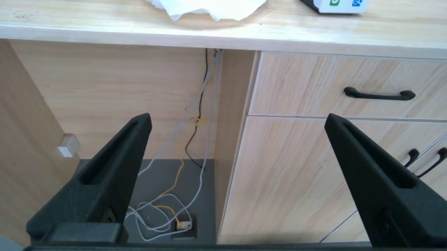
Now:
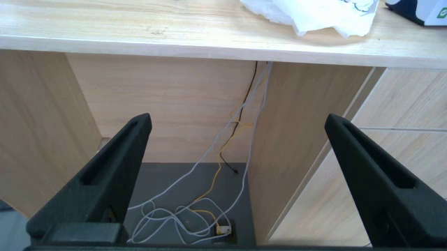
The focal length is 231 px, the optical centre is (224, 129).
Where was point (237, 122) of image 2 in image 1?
[197, 118]
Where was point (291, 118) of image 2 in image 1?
[228, 111]
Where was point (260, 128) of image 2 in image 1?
[218, 123]
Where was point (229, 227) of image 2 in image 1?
[190, 222]
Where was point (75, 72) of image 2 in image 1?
[26, 67]
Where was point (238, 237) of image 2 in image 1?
[198, 232]
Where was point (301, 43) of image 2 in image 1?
[172, 27]
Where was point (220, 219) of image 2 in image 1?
[180, 215]
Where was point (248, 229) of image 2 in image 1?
[209, 224]
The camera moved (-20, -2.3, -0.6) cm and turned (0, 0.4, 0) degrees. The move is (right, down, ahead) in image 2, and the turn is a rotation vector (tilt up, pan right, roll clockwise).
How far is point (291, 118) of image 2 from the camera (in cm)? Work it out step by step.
Same point in image 1: (228, 111)
Lens distortion: small
With the camera's turn undone = (228, 111) rotated by (0, -0.4, 0) degrees = (226, 111)
Disparity in x = 226 − 291 = -65 px
Pixels from centre = 226 − 224 = 2 px
Depth = (focal length × move right − pixels from centre × move ahead) / disparity = (231 × (-20) − 2 × (-0.6)) / (-65) = (-4620 − (-1.2)) / (-65) = -4618.8 / (-65) = 71.1 cm
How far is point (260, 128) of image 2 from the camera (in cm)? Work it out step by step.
Same point in image 1: (218, 123)
Lens distortion: small
With the camera's turn undone = (218, 123) rotated by (0, -0.4, 0) degrees = (216, 123)
Disparity in x = 216 − 260 = -44 px
Pixels from centre = 216 − 224 = -8 px
Depth = (focal length × move right − pixels from centre × move ahead) / disparity = (231 × (-20) − (-8) × (-0.6)) / (-44) = (-4620 − 4.8) / (-44) = -4624.8 / (-44) = 105.1 cm
